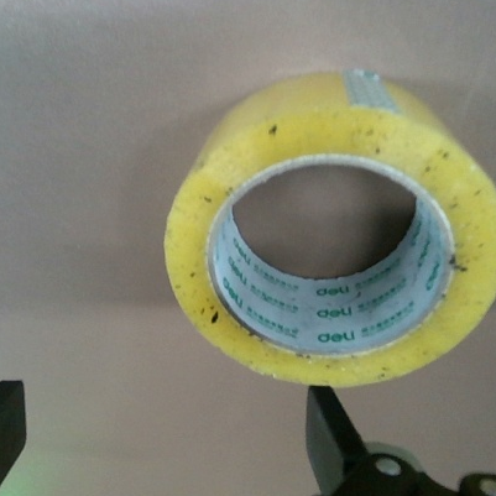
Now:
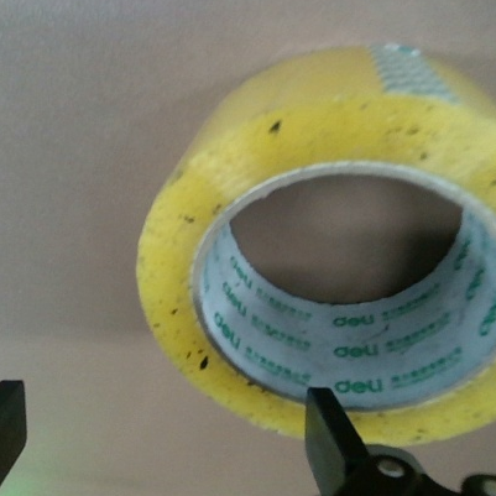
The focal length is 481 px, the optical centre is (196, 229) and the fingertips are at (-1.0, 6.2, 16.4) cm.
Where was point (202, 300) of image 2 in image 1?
[214, 265]
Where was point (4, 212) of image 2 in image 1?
[42, 205]
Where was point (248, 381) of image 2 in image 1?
[249, 332]
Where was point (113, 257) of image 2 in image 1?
[134, 241]
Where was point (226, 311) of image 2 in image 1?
[231, 278]
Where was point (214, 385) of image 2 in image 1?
[222, 336]
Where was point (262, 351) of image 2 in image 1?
[260, 311]
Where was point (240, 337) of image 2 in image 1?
[242, 298]
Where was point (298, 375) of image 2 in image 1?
[289, 329]
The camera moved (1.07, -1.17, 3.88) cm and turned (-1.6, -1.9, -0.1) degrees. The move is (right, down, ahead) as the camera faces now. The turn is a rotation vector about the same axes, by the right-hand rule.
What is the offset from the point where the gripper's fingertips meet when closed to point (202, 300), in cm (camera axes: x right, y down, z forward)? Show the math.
Same point in image 1: (214, 265)
Lens distortion: small
Corrected for the turn = (214, 265) rotated by (1.6, 1.9, 0.1) degrees = (230, 252)
Parallax in y = 252 − 300 = -48 px
Pixels from centre = 252 − 229 = 23 px
Depth = (focal length × move down − pixels from centre × move ahead) / parallax = (481 × (-1.17) − 23 × 3.88) / (-48) = (-562.77 − 89.24) / (-48) = -652.01 / (-48) = 13.6 cm
Right of the camera = (x − centre x) × depth / focal length = (202 − 196) × 13.6 / 481 = 0.2 cm
Down from the camera = (y − centre y) × depth / focal length = (300 − 229) × 13.6 / 481 = 2.0 cm
Offset = (right, down, depth) − fingertips = (0.2, 2.0, 13.6) − (-1.0, 6.2, 16.4) = (1.2, -4.2, -2.8) cm
Between the fingers? no
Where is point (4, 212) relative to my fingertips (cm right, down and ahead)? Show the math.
Same point in image 1: (42, 205)
Lens distortion: small
Corrected for the turn = (42, 205) rotated by (1.6, 1.9, 0.1) degrees = (59, 192)
Parallax in x = 59 − 4 = 55 px
Pixels from centre = 59 − 196 = -137 px
Depth = (focal length × move right − pixels from centre × move ahead) / parallax = (481 × 1.07 − (-137) × 3.88) / 55 = (514.67 − (-531.56)) / 55 = 1046.23 / 55 = 19.0 cm
Right of the camera = (x − centre x) × depth / focal length = (4 − 196) × 19.0 / 481 = -7.6 cm
Down from the camera = (y − centre y) × depth / focal length = (212 − 229) × 19.0 / 481 = -0.7 cm
Offset = (right, down, depth) − fingertips = (-7.6, -0.7, 19.0) − (-1.0, 6.2, 16.4) = (-6.6, -6.9, 2.6) cm
Between the fingers? no
